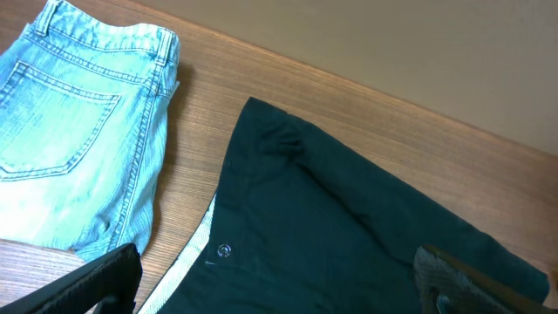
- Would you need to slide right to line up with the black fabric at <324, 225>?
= Yep
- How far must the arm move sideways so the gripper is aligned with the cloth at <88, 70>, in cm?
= left 24
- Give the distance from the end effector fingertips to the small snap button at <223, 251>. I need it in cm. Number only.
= 27
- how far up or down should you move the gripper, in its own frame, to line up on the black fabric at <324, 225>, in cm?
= down 19
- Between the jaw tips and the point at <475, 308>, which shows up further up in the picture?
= The jaw tips
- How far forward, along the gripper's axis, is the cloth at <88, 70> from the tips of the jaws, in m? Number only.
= 0.30
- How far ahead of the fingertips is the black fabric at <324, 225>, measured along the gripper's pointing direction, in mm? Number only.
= 245
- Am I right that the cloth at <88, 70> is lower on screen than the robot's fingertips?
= Nope
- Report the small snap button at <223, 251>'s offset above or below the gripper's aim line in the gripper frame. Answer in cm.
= down 18
